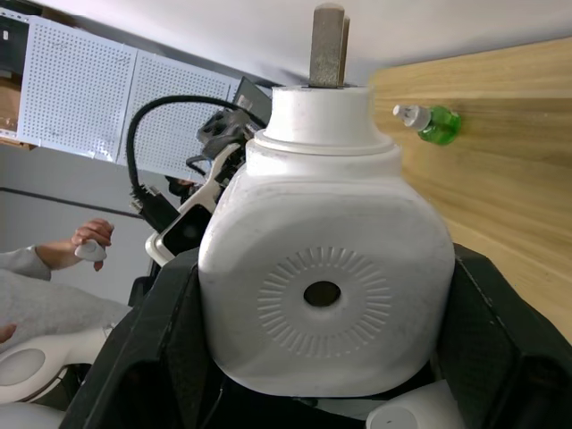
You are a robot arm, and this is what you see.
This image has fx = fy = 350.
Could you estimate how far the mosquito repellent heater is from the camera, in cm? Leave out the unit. 7.9
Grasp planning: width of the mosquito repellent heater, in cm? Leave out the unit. 5.3
